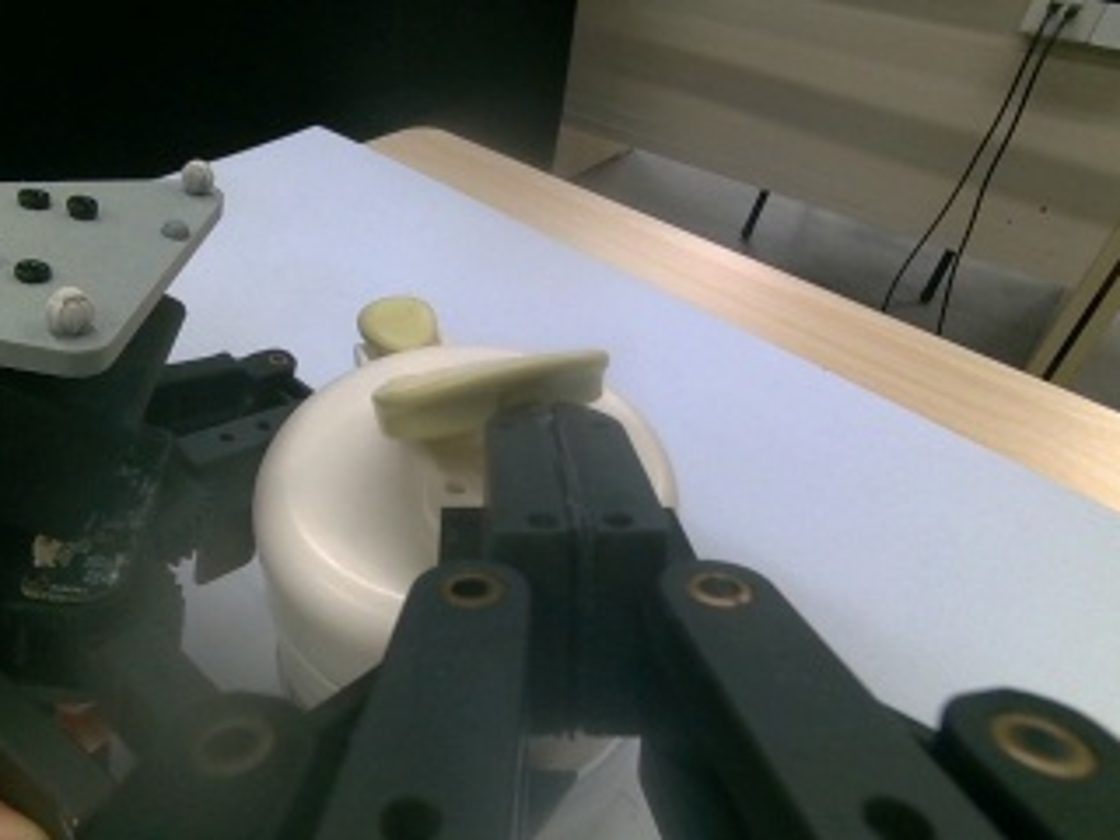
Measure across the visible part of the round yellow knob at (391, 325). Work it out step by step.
Physical span ≈ 1.8 cm
Opposite edges: (361, 332), (436, 315)
Span in pixels = √((436 - 361)² + (332 - 315)²) = 77 px
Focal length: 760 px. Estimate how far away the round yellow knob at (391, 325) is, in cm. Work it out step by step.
Distance from the camera = focal length · physical span / span in pixels = 760 · 1.8 / 77 = 17.8 cm
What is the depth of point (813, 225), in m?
1.799
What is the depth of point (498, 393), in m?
0.102
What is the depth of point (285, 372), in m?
0.200
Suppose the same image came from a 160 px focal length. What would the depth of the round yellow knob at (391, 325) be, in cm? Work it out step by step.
Distance from the camera = focal length · physical span / span in pixels = 160 · 1.8 / 77 = 3.7 cm
